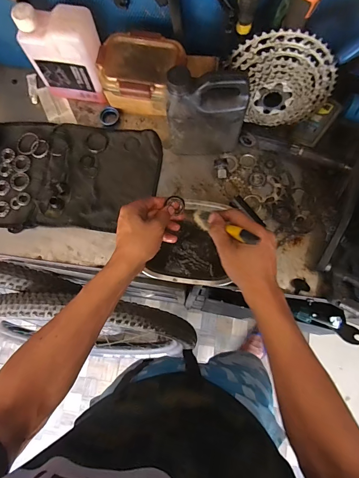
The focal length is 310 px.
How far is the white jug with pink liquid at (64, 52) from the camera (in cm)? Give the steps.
Edge pixels: (61, 4), (61, 97)
True span ~ 17.3 cm
Apparent span = 97 - 4 = 93 px
Depth = focal length * true span / apparent span = 310 * 17.3 / 93 = 57.7 cm
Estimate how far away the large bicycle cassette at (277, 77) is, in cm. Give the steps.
Edge pixels: (230, 67), (337, 67)
True span ~ 18.2 cm
Apparent span = 337 - 230 = 107 px
Depth = focal length * true span / apparent span = 310 * 18.2 / 107 = 52.7 cm
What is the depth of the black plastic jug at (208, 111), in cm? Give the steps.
Edge pixels: (182, 65), (182, 155)
True span ~ 15.4 cm
Apparent span = 155 - 65 = 90 px
Depth = focal length * true span / apparent span = 310 * 15.4 / 90 = 53.0 cm
